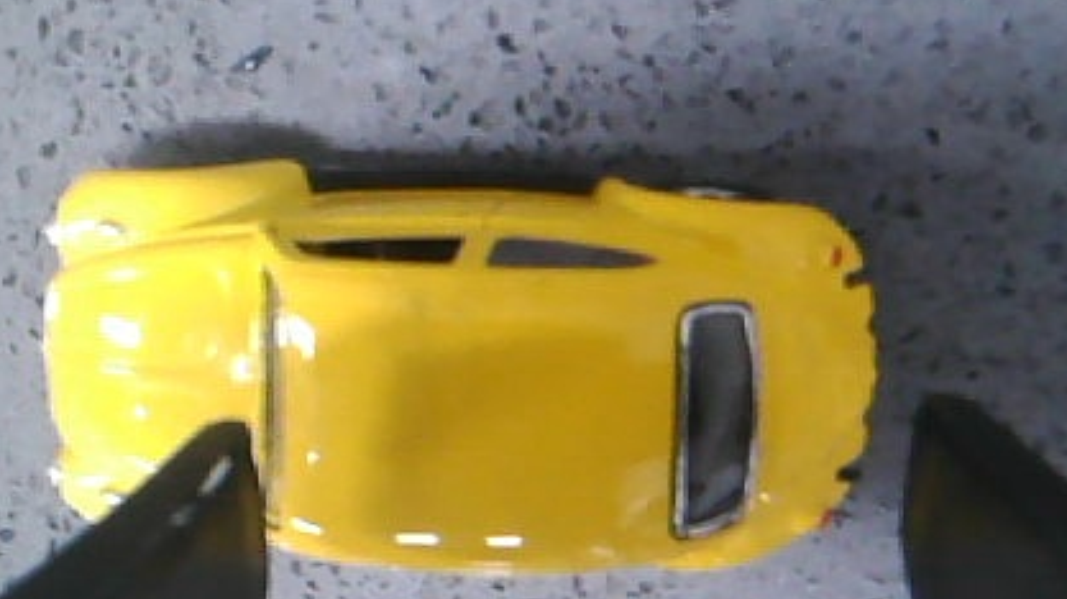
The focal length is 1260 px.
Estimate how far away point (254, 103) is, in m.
0.17
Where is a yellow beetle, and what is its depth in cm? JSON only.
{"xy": [617, 375], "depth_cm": 13.7}
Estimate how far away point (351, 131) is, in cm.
17.3
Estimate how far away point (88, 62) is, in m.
0.17
